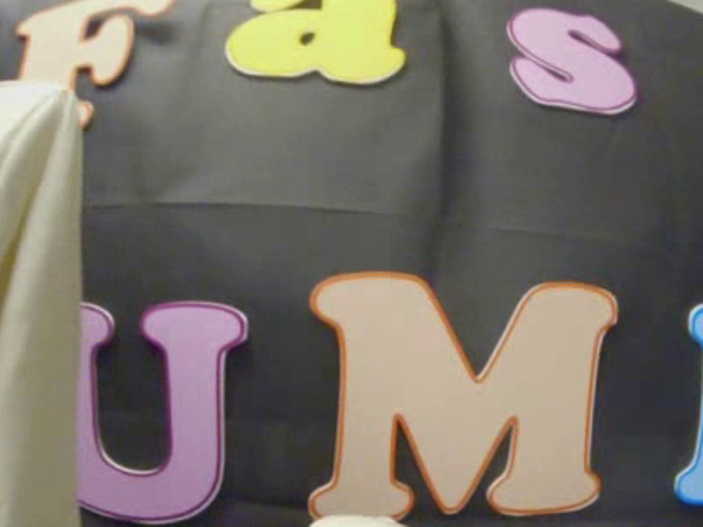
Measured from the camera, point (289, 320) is 62.6 cm away.
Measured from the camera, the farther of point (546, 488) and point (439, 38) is point (439, 38).
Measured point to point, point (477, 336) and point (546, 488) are 22.4 cm apart.
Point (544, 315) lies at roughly 63.5 cm from the camera.
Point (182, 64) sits 70.0 cm from the camera.
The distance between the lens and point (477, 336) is 62.8 cm.
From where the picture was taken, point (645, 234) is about 67.2 cm away.
